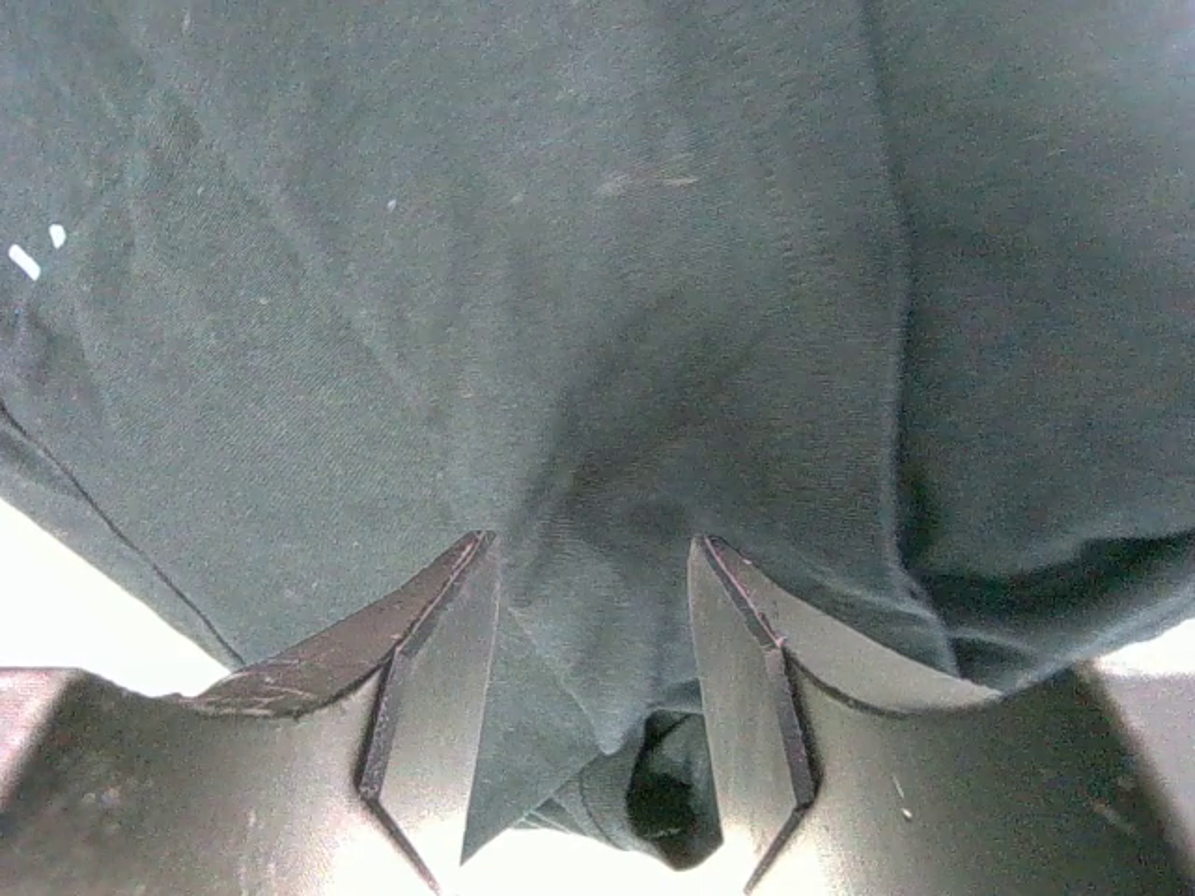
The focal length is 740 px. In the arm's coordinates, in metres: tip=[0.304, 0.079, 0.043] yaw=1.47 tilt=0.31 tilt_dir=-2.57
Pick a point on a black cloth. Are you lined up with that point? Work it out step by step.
Black cloth: at (600, 280)
Going straight down, the gripper lands at: (613, 475)
Offset right in the picture: about -0.003 m
Offset up in the picture: about 0.044 m
Picture right, in the arm's axes = (cos(yaw), sin(yaw)) = (cos(1.47), sin(1.47)) = (0.101, 0.995)
Picture up, in the arm's axes = (-sin(yaw), cos(yaw)) = (-0.995, 0.101)
Move = offset right * picture right + offset up * picture up = -0.003 * (0.101, 0.995) + 0.044 * (-0.995, 0.101) = (-0.044, 0.001) m
Target = tip + move = (0.304, 0.079) + (-0.044, 0.001) = (0.260, 0.080) m
Distance to move = sqrt((-0.044)^2 + 0.001^2) = 0.044 m
Lined up (within 0.02 m)? 0.044 >= 0.02, so no
